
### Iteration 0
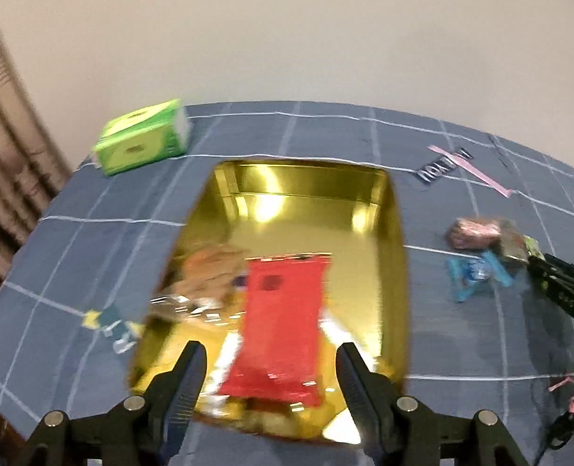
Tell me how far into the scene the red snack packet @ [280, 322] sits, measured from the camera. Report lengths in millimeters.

172

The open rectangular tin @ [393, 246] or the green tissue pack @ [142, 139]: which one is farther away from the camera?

green tissue pack

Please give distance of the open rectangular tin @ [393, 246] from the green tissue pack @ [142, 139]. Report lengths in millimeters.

343

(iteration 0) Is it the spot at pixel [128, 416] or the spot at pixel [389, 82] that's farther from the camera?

spot at pixel [389, 82]

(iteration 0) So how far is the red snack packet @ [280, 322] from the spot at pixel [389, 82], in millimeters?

431


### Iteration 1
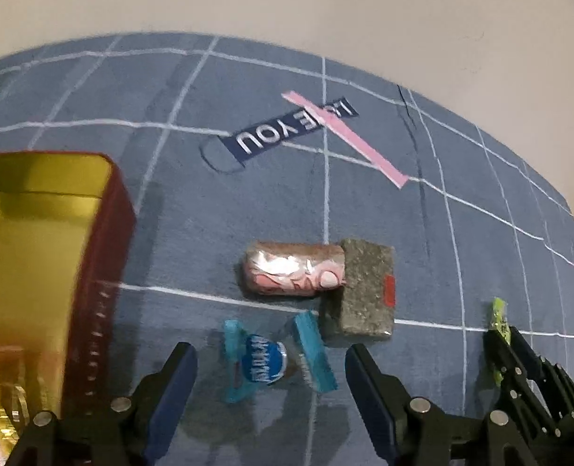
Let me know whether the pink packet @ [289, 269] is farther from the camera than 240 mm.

No.

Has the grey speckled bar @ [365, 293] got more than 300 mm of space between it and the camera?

No.

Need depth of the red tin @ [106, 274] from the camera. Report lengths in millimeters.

122

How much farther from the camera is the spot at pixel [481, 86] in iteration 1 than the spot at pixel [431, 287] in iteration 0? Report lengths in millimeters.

55


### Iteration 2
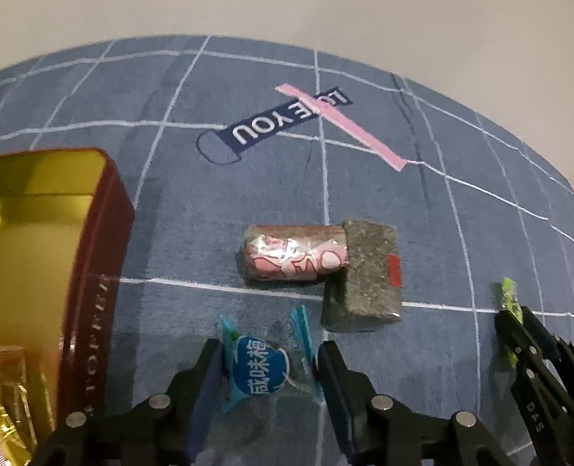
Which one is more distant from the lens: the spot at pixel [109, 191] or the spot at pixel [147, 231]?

spot at pixel [147, 231]

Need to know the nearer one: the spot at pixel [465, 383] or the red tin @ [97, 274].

red tin @ [97, 274]

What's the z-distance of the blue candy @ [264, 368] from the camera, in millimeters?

101

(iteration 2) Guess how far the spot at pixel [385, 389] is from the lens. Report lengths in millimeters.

142


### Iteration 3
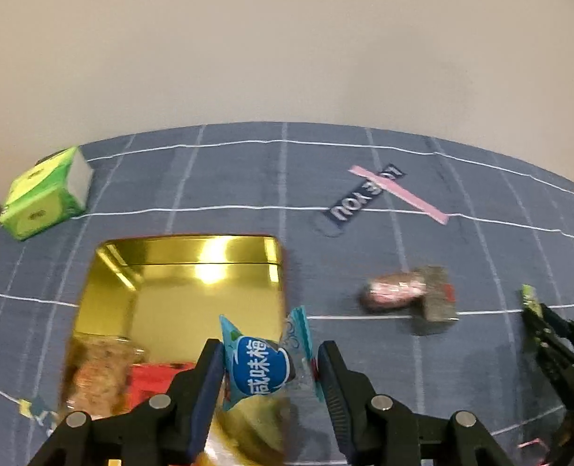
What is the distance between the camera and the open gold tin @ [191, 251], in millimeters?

252


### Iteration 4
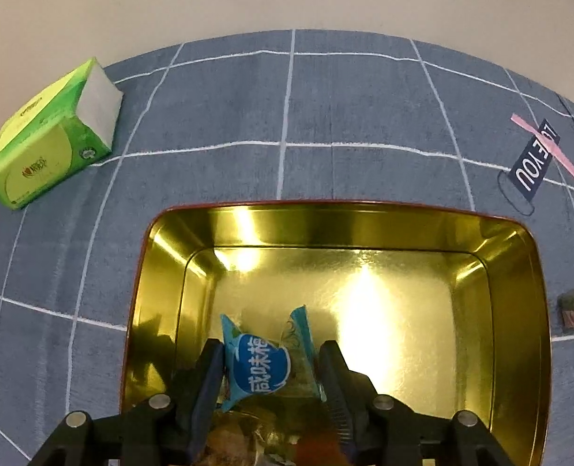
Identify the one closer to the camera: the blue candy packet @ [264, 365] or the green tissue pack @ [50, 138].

blue candy packet

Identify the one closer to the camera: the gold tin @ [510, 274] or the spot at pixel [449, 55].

gold tin @ [510, 274]


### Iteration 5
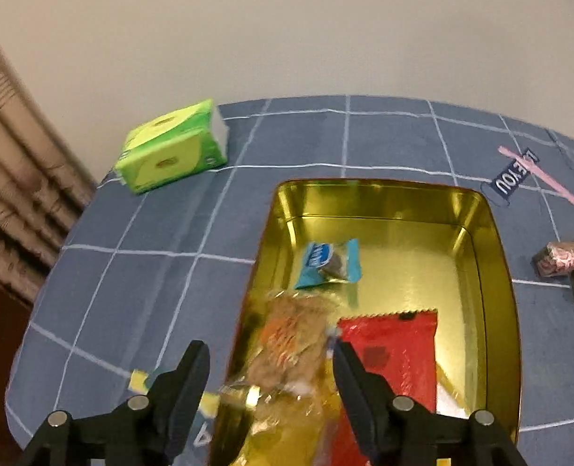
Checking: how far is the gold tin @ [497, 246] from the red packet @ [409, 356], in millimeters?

107

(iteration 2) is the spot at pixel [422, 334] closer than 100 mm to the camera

No.

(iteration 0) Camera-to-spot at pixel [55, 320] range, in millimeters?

226

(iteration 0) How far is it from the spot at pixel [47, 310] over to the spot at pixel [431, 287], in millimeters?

404

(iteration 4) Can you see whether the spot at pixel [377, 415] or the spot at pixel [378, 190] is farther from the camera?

spot at pixel [378, 190]

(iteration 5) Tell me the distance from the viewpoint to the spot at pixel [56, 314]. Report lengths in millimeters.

257

